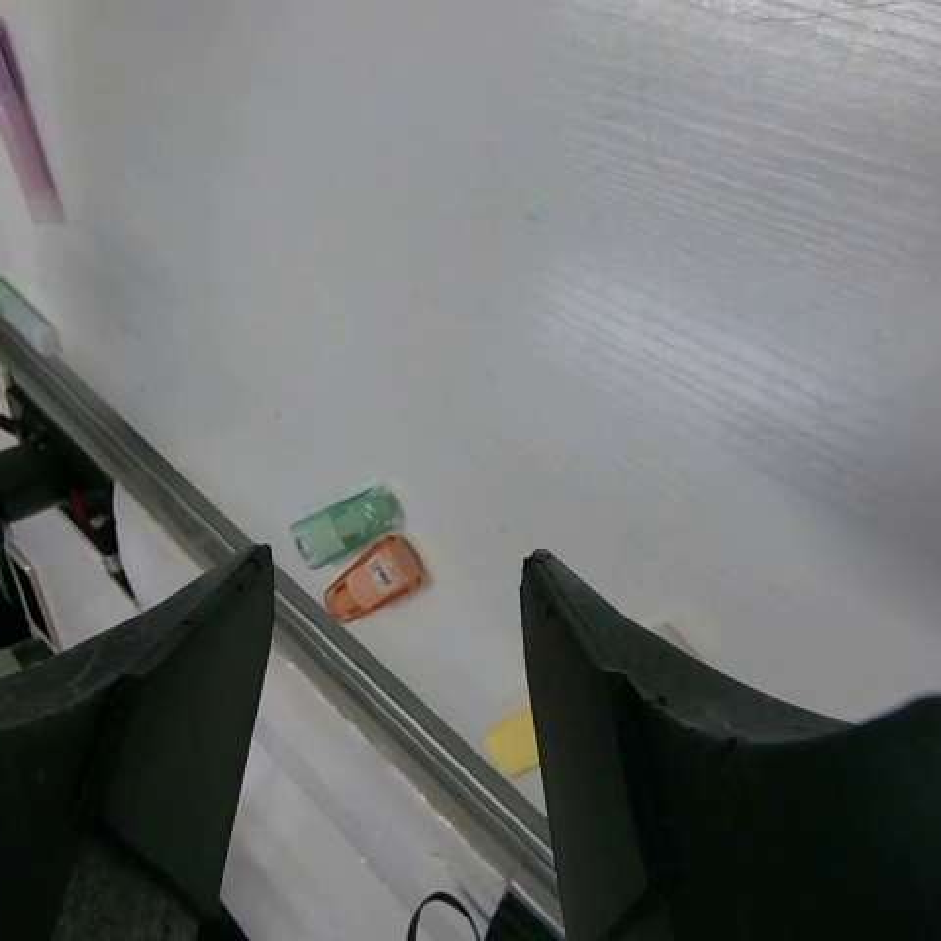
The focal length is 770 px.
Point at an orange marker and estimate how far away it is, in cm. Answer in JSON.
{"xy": [389, 573], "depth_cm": 34.4}
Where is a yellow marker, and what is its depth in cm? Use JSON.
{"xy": [510, 743], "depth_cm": 31.8}
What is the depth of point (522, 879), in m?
0.39
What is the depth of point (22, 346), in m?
0.70
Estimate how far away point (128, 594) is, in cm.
69.0
